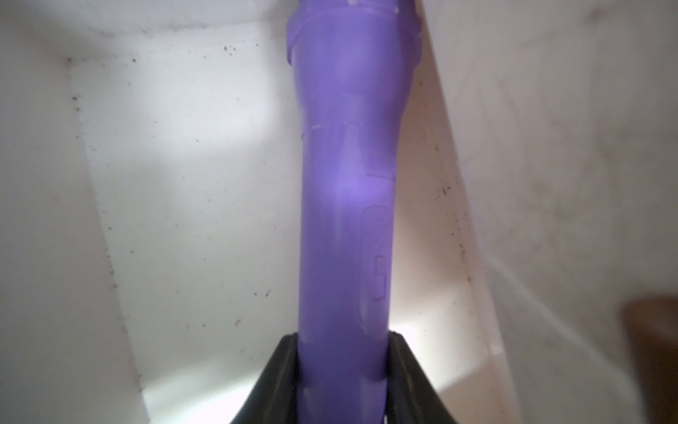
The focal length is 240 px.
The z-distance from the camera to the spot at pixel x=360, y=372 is 71 mm.
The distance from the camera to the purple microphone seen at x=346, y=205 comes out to 72 mm.
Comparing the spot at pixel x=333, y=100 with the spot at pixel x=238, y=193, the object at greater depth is the spot at pixel x=238, y=193.
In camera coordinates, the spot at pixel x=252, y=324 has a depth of 108 mm.
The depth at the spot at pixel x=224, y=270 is 106 mm.
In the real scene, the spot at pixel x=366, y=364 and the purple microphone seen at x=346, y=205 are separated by 45 mm, point to point.
